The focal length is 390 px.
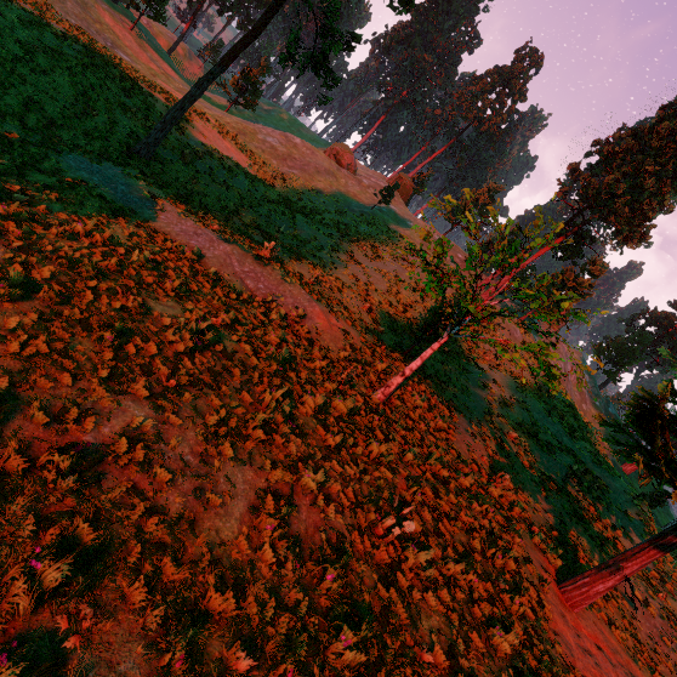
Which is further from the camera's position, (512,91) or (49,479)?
(512,91)

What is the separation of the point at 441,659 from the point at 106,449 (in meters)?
5.96

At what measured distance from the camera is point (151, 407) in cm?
651

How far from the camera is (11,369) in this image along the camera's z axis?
19.3 ft

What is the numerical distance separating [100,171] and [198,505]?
15495 mm

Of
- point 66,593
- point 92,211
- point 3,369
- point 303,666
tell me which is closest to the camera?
point 66,593

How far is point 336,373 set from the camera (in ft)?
41.2

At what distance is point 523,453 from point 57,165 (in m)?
21.7

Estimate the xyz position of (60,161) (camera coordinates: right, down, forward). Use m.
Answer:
(-10.68, -6.81, 15.10)

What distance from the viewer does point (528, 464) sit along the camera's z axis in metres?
16.2

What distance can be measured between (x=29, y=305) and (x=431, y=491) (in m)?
9.35

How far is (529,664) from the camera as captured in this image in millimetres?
7088

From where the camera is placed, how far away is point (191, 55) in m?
66.1

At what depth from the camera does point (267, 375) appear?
8925 mm

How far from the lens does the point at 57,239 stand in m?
9.58

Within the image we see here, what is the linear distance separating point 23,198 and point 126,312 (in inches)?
236

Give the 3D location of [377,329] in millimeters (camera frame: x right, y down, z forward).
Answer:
(1863, -443, 18025)

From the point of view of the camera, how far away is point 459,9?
230ft

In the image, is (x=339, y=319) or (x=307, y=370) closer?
(x=307, y=370)

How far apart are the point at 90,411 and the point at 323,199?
33900mm

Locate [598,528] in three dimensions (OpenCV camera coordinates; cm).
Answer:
(998, 725, 1473)

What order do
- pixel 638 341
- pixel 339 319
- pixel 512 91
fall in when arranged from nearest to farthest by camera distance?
pixel 339 319, pixel 638 341, pixel 512 91
